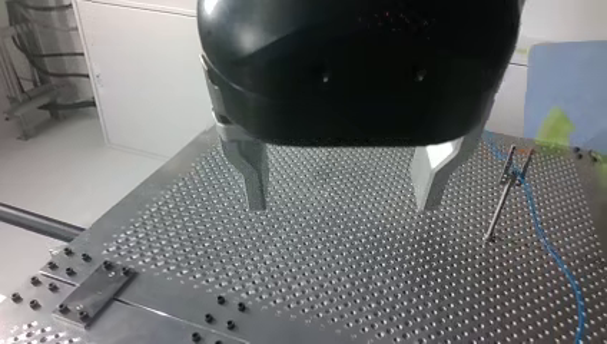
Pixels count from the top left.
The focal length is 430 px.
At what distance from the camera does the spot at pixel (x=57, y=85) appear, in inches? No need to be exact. Approximately 88 in.
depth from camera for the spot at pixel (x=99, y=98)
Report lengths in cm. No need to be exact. Somewhere near 202 cm.
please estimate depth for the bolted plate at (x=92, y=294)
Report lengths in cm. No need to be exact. I'd say 56 cm.
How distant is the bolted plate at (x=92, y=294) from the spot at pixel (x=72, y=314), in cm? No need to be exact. The distance is about 3 cm.
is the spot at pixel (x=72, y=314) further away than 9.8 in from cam Yes.
